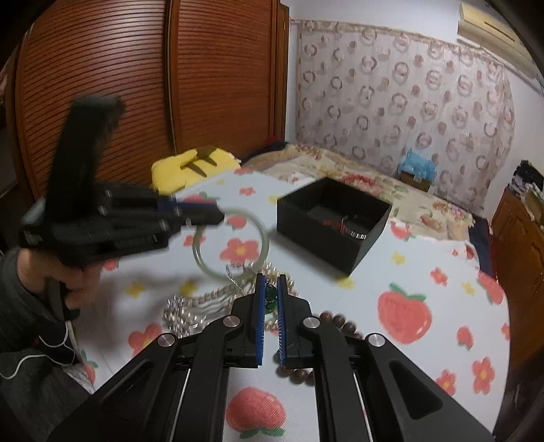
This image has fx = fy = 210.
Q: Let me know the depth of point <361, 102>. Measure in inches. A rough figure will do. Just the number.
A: 64
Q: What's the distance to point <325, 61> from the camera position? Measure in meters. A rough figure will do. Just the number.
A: 1.56
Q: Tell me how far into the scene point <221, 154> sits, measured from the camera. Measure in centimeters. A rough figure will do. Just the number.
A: 76
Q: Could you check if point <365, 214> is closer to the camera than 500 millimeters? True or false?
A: True.
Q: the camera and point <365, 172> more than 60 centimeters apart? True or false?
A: True.
